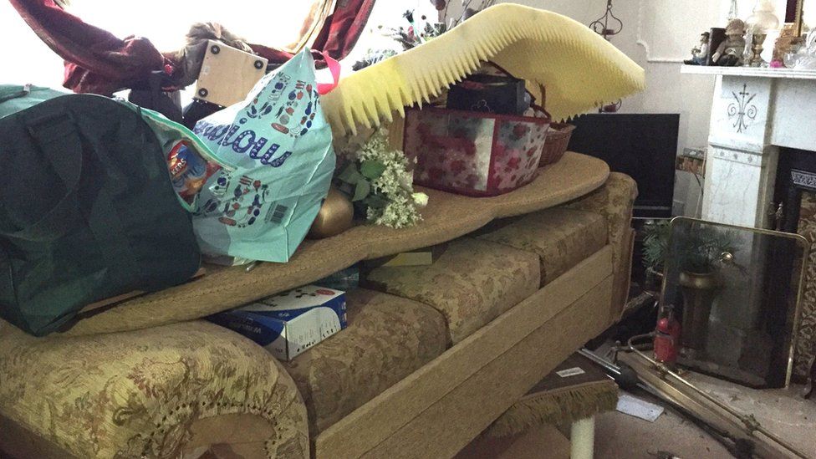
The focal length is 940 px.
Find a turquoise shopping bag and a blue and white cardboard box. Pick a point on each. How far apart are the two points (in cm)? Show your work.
Turquoise shopping bag: at (267, 168), depth ≈ 188.8 cm
Blue and white cardboard box: at (289, 320), depth ≈ 188.6 cm
Difference in the image plane ≈ 31.0 cm
Depth difference = 188.8 - 188.6 = 0.2 cm
Total distance = sqrt(difference in the image plane^2 + depth difference^2) = sqrt(31.0^2 + 0.2^2) = 31.0 cm
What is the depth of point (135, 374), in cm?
155.6
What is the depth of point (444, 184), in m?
2.55
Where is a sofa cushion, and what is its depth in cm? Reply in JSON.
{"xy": [464, 283], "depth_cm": 228.0}
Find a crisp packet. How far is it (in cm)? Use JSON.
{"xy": [188, 170], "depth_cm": 180.1}
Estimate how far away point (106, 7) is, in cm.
277.5
